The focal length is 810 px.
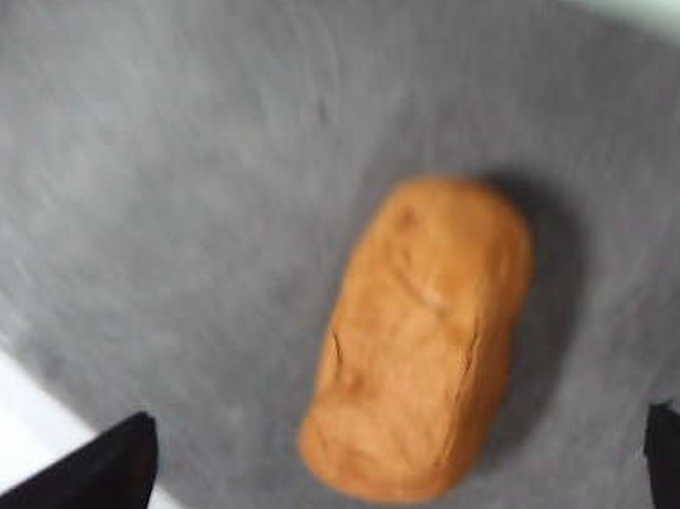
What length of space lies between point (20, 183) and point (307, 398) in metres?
0.15

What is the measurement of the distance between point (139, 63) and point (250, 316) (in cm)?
11.0

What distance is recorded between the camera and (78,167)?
321mm

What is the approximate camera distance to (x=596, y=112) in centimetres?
23.7

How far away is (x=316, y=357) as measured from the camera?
267mm

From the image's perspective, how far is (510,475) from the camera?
235mm

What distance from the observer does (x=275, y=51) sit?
11.37 inches

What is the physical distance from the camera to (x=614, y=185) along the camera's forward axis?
23.2 cm

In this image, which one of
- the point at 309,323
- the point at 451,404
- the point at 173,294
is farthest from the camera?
the point at 173,294

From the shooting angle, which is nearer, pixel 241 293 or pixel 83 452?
pixel 83 452

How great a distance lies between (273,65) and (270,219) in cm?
5.6

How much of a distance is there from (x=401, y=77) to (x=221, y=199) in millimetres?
77

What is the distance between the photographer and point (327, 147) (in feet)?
0.90

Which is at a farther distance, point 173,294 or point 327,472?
point 173,294

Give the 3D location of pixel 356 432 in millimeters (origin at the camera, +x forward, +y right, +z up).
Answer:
(211, 4, -46)

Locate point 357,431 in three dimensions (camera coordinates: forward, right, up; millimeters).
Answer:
(210, 5, -46)

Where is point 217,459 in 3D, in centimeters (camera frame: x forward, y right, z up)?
(27.8, -4.1, -6.9)

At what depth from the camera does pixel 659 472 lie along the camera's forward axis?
0.368 ft

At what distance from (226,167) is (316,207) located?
40 mm

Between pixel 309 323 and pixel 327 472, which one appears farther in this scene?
pixel 309 323

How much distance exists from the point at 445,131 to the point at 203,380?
11.9 cm

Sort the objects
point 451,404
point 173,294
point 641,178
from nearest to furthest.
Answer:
1. point 451,404
2. point 641,178
3. point 173,294

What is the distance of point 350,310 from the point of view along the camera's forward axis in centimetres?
21.4
